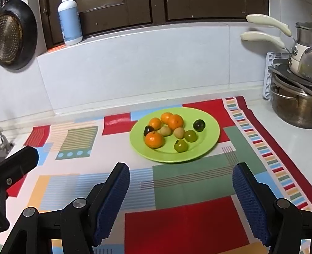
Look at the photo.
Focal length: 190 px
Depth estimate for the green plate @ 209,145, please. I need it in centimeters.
The green plate @ 209,145 sits about 39.5 cm away.
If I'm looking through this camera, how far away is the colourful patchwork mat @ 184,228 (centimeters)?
Approximately 26.6 cm.
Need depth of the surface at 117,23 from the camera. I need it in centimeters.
Roughly 50.0 cm from the viewpoint.
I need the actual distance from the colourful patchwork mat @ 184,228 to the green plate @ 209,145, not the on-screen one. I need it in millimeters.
My estimate is 191 mm.
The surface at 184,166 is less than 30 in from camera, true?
Yes.
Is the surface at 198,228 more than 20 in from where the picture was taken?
No.
